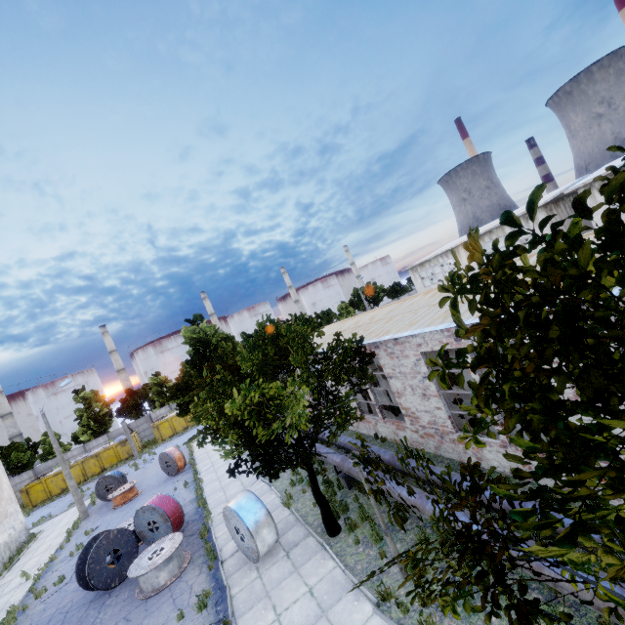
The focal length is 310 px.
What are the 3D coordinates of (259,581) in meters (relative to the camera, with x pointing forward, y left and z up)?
(9.82, 1.67, -8.45)

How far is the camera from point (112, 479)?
25188mm

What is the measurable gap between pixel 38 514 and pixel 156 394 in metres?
19.9

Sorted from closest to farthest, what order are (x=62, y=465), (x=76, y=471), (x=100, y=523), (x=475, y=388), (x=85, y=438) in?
1. (x=475, y=388)
2. (x=100, y=523)
3. (x=62, y=465)
4. (x=76, y=471)
5. (x=85, y=438)

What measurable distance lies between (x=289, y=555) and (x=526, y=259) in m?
11.7

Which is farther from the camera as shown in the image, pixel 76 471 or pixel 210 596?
pixel 76 471

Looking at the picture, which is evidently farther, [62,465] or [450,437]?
[62,465]

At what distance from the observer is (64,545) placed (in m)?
20.0

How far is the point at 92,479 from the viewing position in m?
36.0

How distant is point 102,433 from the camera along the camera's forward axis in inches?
1812

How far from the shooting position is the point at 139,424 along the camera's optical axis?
152ft

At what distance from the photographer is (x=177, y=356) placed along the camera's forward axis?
7762 cm

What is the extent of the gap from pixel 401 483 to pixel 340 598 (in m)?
6.99

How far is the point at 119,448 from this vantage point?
39094 millimetres

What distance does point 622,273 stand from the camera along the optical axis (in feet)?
6.33

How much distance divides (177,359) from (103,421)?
109ft

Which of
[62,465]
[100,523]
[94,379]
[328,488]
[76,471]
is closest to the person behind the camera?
[328,488]

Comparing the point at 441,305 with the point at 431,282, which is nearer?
the point at 441,305

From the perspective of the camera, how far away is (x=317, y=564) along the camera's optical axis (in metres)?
9.46

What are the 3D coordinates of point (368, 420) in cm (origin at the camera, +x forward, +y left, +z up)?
(1620, -291, -560)

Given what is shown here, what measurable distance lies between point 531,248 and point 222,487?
20701 millimetres

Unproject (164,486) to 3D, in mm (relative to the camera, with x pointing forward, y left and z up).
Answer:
(22922, 10852, -12786)

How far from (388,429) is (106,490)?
2429cm
